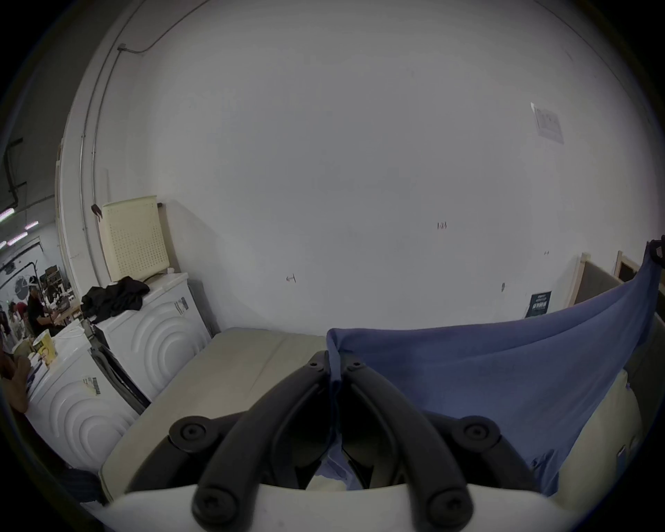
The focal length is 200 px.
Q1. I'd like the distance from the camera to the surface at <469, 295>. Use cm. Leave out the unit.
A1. 72.5

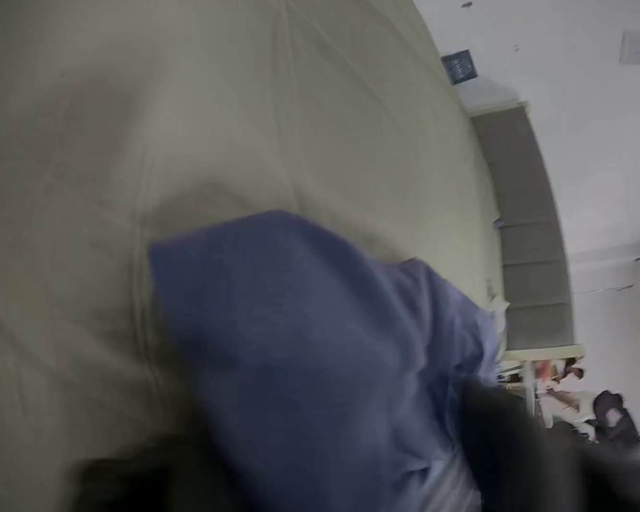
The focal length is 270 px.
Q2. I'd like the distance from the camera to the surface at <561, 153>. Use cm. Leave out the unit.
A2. 121.4

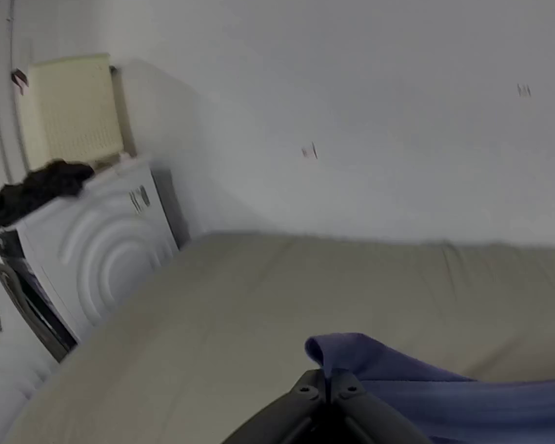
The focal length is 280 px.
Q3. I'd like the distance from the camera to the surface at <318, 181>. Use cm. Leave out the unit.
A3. 89.7

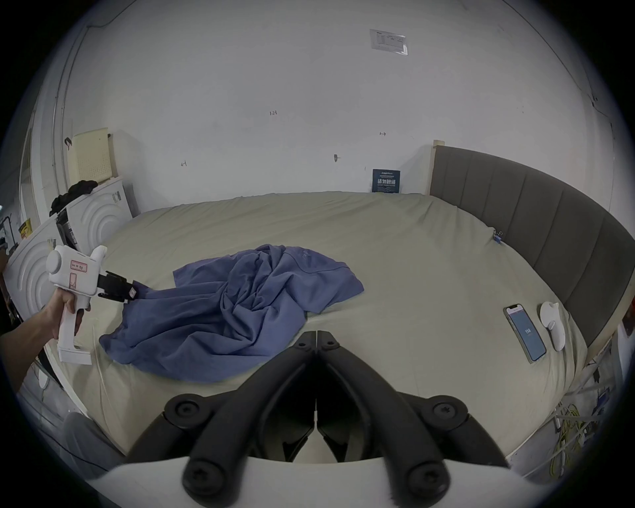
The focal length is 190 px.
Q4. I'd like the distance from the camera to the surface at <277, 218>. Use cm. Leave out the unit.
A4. 65.4

